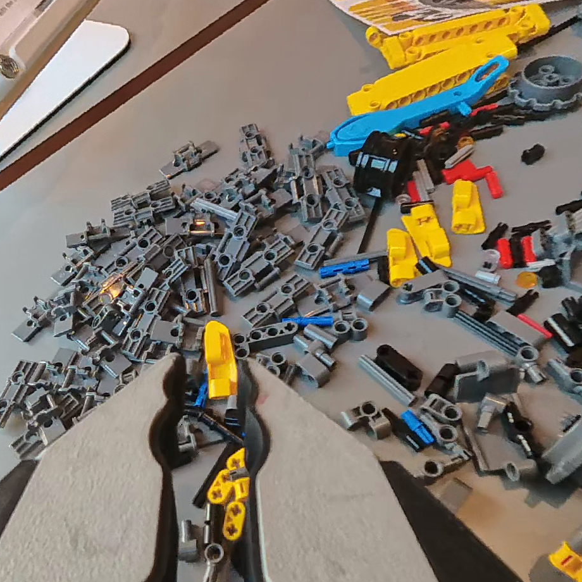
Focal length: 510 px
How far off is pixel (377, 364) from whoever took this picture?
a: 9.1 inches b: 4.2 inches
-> a
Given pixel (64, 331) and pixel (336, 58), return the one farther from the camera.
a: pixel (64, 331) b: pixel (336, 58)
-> b
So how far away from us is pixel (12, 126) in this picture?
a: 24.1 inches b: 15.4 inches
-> b
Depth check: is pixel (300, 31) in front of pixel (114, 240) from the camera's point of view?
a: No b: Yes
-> a
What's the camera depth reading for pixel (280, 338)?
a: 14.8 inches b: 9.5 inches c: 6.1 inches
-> b
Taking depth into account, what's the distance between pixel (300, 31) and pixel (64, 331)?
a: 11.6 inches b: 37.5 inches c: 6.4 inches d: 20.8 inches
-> a
